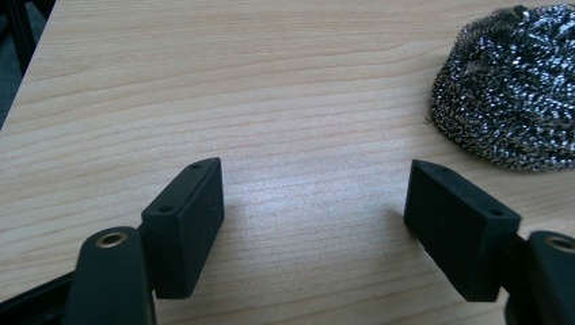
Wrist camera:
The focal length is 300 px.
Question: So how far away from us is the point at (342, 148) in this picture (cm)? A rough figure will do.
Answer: 12 cm.

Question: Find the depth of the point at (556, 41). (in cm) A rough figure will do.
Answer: 10 cm.

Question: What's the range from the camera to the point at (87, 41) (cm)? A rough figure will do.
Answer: 15 cm.

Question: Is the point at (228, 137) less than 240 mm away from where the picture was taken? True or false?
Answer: True.

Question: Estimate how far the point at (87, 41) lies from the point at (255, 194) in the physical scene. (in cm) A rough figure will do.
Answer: 13 cm.

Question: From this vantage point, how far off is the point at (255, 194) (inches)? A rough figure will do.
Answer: 4 in.

